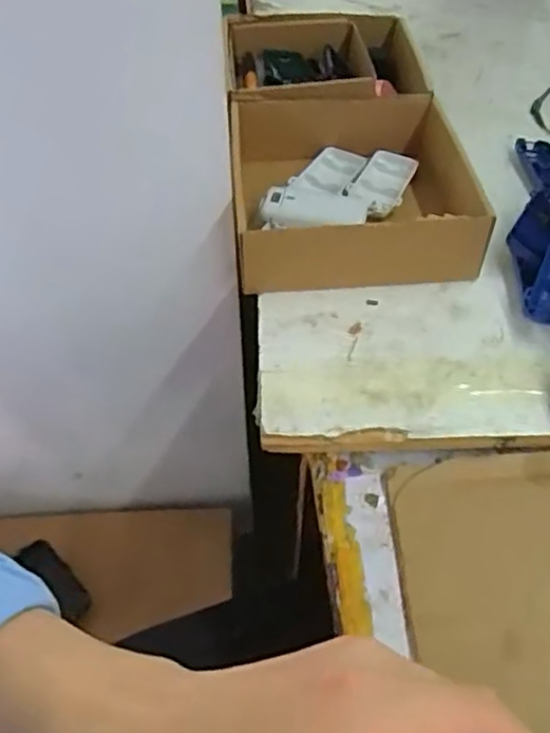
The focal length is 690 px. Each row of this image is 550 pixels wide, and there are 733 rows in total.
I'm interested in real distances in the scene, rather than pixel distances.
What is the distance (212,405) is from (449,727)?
0.560m

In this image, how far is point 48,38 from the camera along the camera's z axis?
440 millimetres

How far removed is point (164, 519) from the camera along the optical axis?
90.8 cm

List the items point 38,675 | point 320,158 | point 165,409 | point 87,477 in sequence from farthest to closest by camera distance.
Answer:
point 87,477 → point 165,409 → point 320,158 → point 38,675

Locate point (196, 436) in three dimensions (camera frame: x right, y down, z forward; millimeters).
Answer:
(-88, 74, 810)

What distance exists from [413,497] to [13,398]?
44.1 centimetres

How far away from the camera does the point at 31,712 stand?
0.268 m

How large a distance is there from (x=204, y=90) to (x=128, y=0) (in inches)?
3.01

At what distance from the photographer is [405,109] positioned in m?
0.638

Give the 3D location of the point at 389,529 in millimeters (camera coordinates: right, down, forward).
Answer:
(78, 106, 476)

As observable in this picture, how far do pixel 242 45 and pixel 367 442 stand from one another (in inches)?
19.95

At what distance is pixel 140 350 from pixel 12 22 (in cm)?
32.2

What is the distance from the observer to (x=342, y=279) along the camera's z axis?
57.1 cm

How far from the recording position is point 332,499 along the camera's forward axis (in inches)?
19.17

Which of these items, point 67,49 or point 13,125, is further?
point 13,125

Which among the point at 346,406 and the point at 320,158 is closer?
the point at 346,406

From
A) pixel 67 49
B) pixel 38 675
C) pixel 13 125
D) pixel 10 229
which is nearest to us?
pixel 38 675

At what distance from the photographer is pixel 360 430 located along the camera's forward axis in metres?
0.492

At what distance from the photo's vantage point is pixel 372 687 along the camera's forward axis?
226 millimetres

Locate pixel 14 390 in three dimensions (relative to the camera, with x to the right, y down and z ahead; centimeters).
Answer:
(-26.0, 1.8, 71.4)

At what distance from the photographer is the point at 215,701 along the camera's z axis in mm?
249

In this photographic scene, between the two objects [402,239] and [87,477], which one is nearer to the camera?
[402,239]

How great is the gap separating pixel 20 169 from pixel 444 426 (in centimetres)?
37.4
